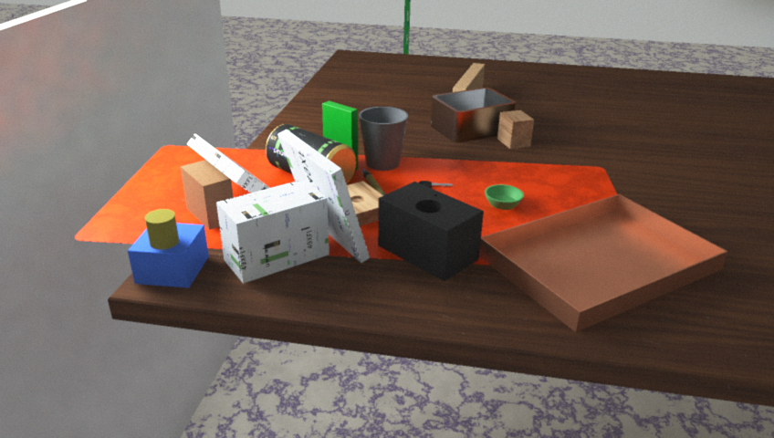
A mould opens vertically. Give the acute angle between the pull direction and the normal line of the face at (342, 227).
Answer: 74 degrees
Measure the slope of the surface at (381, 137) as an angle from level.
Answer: 82 degrees
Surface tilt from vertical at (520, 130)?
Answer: 0 degrees
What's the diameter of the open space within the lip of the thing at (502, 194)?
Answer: 4.7 cm
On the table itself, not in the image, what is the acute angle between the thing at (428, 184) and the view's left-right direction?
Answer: 3 degrees
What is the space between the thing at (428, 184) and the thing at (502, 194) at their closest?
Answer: 5.5 cm
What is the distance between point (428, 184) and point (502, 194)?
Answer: 10.4 cm
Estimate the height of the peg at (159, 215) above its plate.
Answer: 3.2 cm
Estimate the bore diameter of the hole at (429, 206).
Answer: 3.1 cm
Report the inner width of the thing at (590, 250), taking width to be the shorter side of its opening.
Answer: 15.6 cm
